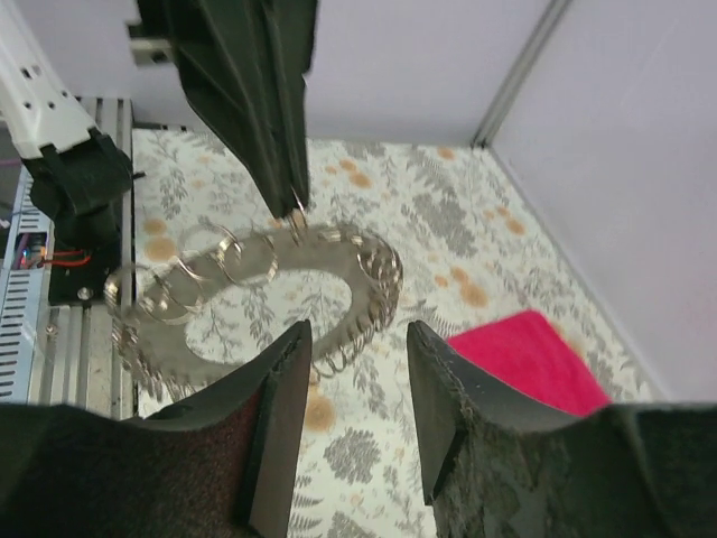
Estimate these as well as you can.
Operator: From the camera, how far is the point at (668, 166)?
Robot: 65 centimeters
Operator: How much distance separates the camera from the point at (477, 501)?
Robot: 6 centimeters
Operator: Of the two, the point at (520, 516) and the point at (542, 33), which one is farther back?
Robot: the point at (542, 33)
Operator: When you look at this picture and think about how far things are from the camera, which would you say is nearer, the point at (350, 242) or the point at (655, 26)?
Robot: the point at (350, 242)
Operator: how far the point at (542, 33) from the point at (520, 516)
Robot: 96 centimeters
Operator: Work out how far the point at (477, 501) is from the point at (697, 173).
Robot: 74 centimeters
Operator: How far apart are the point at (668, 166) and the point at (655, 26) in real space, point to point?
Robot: 21 centimeters
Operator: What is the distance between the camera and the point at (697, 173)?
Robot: 62 centimeters
